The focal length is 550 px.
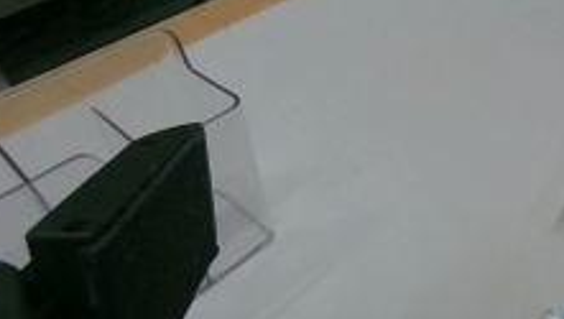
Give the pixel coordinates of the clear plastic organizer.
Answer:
(29, 169)

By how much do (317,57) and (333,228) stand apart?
18.4 cm

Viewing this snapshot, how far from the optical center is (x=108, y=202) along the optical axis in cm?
8.0

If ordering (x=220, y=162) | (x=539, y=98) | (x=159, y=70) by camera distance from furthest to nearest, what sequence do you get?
(x=539, y=98), (x=159, y=70), (x=220, y=162)

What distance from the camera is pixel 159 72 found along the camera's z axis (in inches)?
10.77

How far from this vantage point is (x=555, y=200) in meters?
0.276

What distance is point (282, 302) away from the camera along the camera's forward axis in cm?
26.2

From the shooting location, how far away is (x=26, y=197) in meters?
0.204

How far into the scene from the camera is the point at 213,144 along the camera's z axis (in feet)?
0.783

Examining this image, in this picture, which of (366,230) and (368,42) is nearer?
(366,230)

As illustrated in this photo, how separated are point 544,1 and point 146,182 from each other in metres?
0.453

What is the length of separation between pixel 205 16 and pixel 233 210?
336 mm

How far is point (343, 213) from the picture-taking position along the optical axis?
300 mm

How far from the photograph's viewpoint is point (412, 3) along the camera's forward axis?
48.1cm

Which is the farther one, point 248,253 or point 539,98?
point 539,98

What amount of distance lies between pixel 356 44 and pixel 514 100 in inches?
5.60

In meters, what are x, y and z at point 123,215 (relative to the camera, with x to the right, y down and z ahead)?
(-0.021, 0.008, 0.078)

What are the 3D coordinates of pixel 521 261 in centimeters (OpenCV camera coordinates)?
(11.6, 4.9, 25.1)
